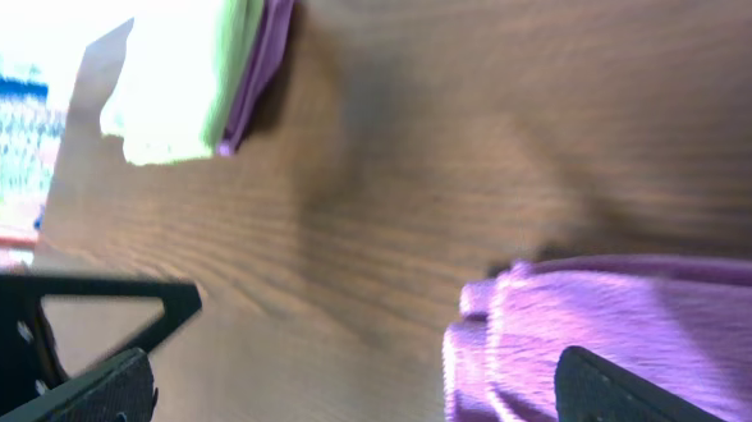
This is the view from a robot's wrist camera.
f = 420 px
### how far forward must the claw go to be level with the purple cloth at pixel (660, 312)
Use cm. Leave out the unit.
3.1

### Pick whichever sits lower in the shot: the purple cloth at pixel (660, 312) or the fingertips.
the fingertips

